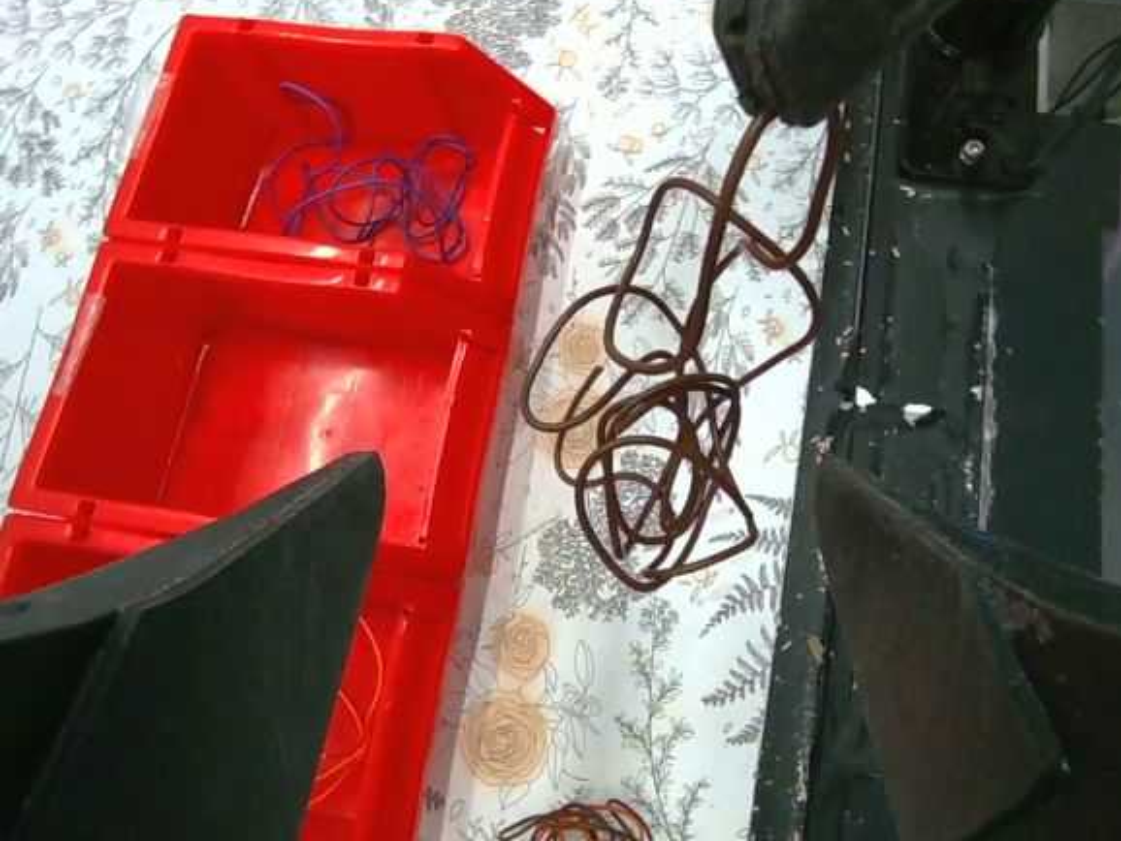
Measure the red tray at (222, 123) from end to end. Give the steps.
Actual span ~ 18.1 cm
Opposite edges: (151, 108), (536, 189)
Span in the image = sqrt((536 - 151)**2 + (189 - 108)**2) = 393 px
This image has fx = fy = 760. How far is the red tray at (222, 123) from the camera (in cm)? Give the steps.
Depth = focal length * actual span / span in the image = 760 * 18.1 / 393 = 35.0 cm
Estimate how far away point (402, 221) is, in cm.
40.7
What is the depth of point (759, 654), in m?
0.346
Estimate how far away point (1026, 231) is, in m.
0.393
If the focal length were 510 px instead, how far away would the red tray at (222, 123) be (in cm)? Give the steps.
Depth = focal length * actual span / span in the image = 510 * 18.1 / 393 = 23.5 cm
